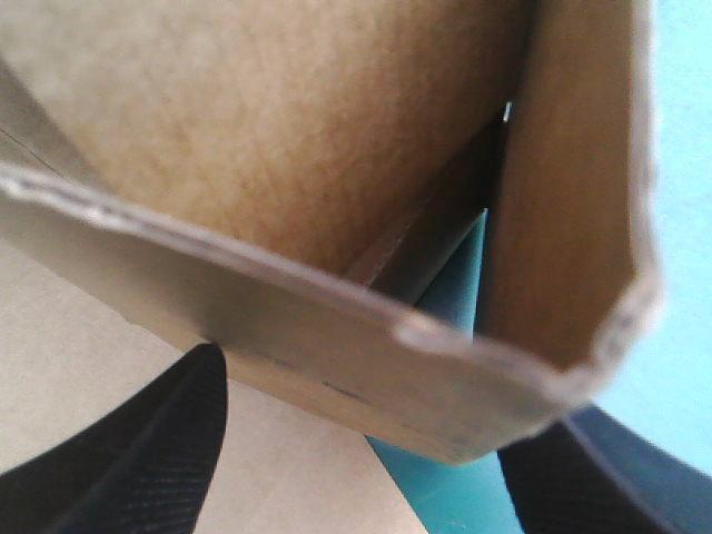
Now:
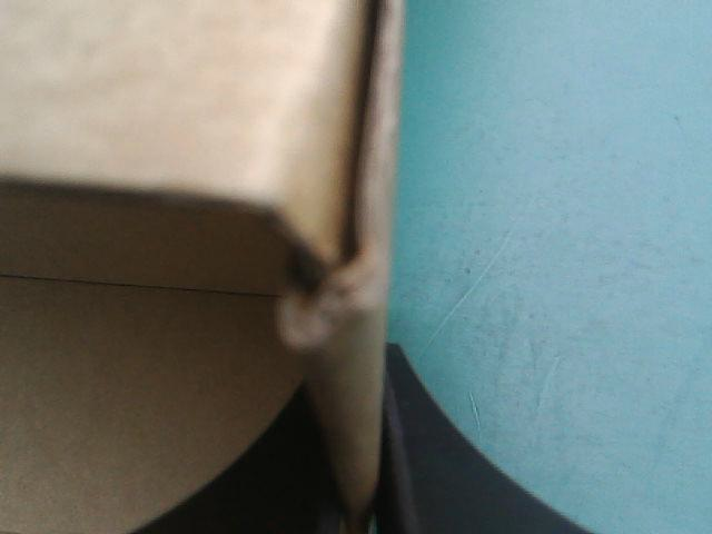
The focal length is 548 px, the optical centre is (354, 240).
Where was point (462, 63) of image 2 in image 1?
out of view
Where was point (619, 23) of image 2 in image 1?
out of view
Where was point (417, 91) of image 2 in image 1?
out of view
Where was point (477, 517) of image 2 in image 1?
on the gripper
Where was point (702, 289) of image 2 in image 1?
out of view
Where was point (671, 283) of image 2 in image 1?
out of view
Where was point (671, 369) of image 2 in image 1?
out of view
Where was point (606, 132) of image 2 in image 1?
out of view
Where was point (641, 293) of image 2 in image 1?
out of view
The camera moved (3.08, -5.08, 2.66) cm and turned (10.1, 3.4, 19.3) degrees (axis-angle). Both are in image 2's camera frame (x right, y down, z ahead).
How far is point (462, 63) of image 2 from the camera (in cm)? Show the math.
In image 1: out of view, so can't triangulate
Estimated depth ≈ 27.8 cm
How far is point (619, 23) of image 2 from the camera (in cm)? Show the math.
In image 1: out of view, so can't triangulate
Estimated depth ≈ 27.1 cm
